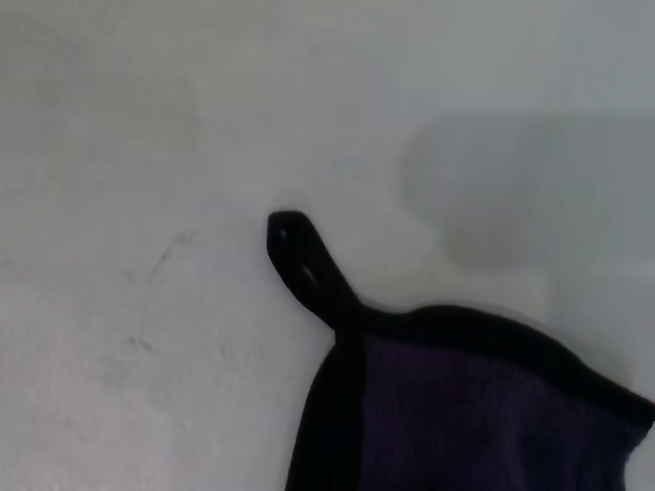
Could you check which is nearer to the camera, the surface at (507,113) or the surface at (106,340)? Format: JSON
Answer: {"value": "surface at (106,340)"}
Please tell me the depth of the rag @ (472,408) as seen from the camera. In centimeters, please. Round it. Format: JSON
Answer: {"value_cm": 20}
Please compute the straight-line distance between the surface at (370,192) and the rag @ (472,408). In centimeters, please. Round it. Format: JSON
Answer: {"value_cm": 8}
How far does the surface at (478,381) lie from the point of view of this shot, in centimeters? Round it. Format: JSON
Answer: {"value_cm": 20}
